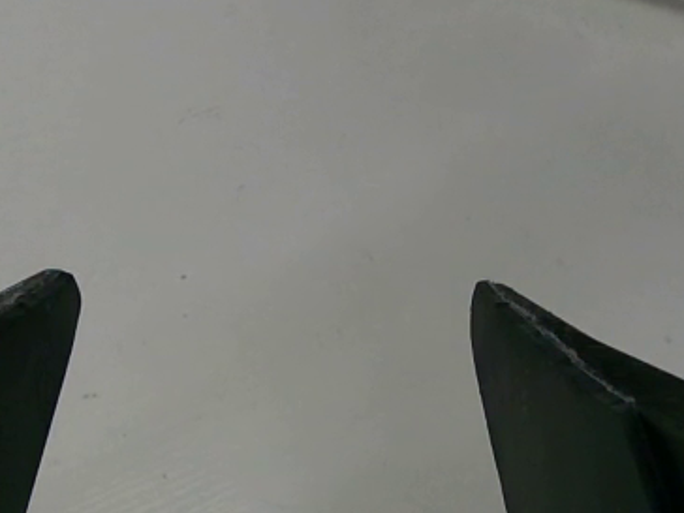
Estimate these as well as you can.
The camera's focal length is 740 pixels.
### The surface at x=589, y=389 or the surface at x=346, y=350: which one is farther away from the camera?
surface at x=346, y=350

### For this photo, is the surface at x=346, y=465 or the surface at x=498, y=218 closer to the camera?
surface at x=346, y=465

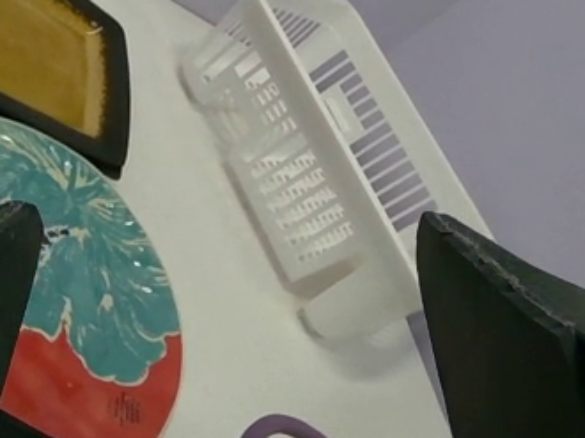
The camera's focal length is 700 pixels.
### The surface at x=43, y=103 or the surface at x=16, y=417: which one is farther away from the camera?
surface at x=43, y=103

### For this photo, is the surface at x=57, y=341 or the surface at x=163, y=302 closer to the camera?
surface at x=57, y=341

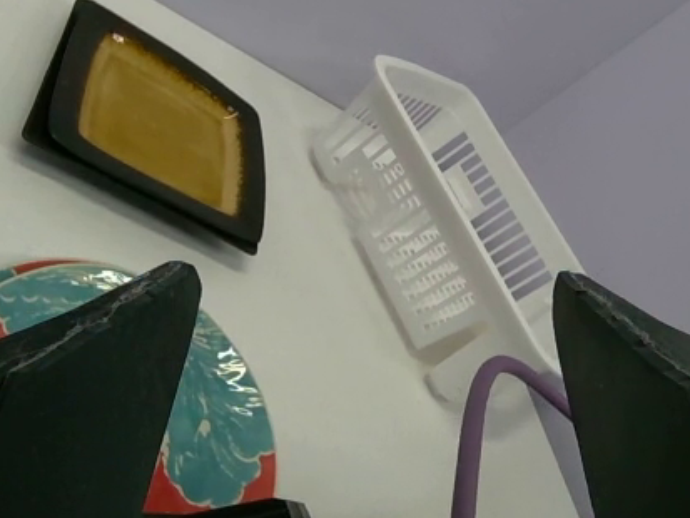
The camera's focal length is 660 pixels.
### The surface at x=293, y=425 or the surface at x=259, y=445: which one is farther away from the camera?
surface at x=293, y=425

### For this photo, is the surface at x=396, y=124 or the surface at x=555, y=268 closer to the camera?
surface at x=396, y=124

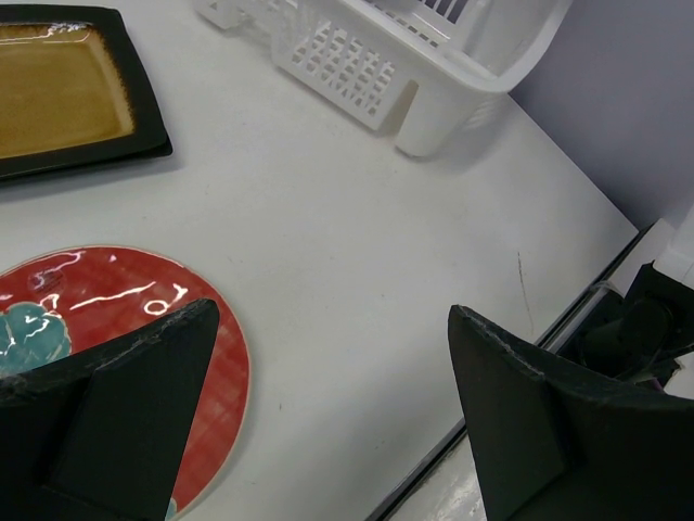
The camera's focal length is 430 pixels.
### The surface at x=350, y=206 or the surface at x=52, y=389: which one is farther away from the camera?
surface at x=350, y=206

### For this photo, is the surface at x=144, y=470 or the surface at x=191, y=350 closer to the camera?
surface at x=144, y=470

